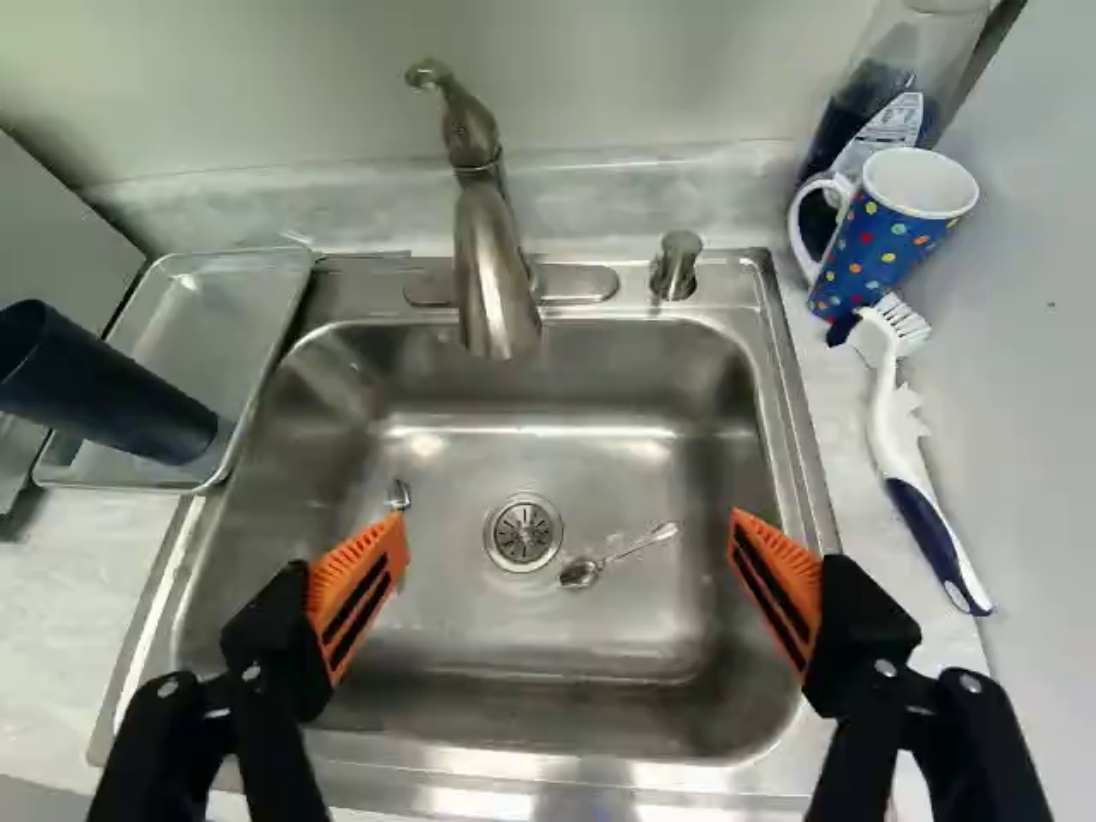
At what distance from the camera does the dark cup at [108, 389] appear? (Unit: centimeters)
34 cm.
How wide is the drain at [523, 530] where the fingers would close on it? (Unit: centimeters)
11 cm.
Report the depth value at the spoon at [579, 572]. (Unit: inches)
22 in.
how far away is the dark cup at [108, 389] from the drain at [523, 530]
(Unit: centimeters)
45 cm.
